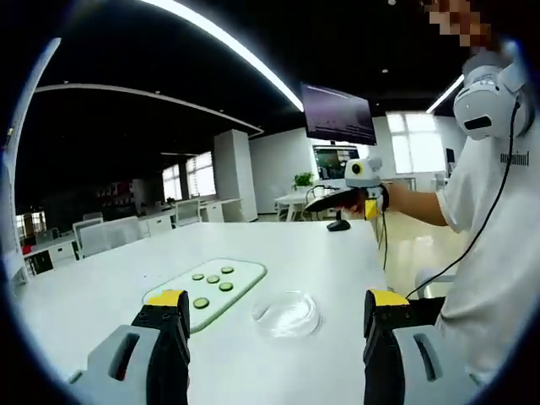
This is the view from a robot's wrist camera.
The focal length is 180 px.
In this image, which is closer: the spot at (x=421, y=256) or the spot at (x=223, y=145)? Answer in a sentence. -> That's the spot at (x=421, y=256).
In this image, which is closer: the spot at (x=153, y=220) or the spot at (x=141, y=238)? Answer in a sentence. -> That's the spot at (x=141, y=238).
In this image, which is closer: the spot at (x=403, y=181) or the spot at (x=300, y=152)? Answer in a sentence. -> That's the spot at (x=403, y=181).
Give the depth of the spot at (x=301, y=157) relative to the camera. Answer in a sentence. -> The camera is 4.81 m from the spot at (x=301, y=157).
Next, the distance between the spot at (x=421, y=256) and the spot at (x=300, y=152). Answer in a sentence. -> They're about 4.04 m apart.
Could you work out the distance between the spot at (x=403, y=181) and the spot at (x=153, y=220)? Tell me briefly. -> About 5.37 m.
